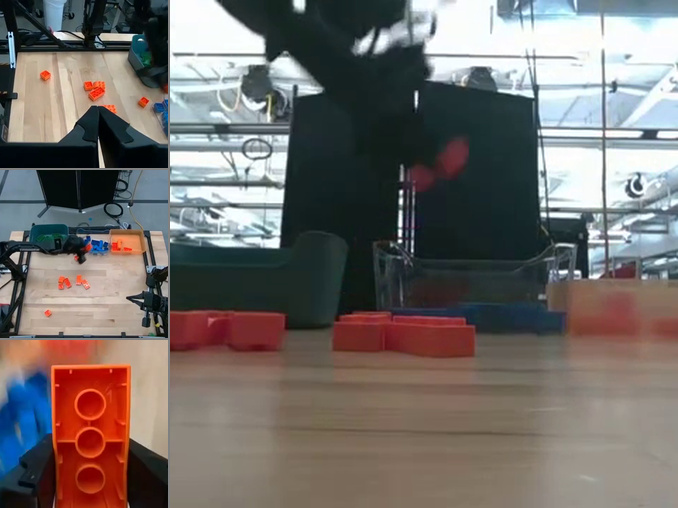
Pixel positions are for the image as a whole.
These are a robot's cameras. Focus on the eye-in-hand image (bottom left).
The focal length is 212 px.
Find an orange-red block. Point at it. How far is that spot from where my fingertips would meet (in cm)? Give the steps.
Where the fingertips would meet: pixel (89, 449), depth ≈ 11.0 cm
Orange-red block: pixel (91, 423), depth ≈ 8.9 cm
Ahead = object depth - fingertip depth = 8.9 - 11.0 = -2.1 cm
Right of the fingertips ≈ -0.1 cm
Down from the fingertips ≈ -1.4 cm
Distance = √(ahead² + right² + down²) = √((-2.1)² + (-0.1)² + (-1.4)²) = 2.5 cm
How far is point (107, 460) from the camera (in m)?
0.092
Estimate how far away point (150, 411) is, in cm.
31.1
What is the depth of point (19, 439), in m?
0.260
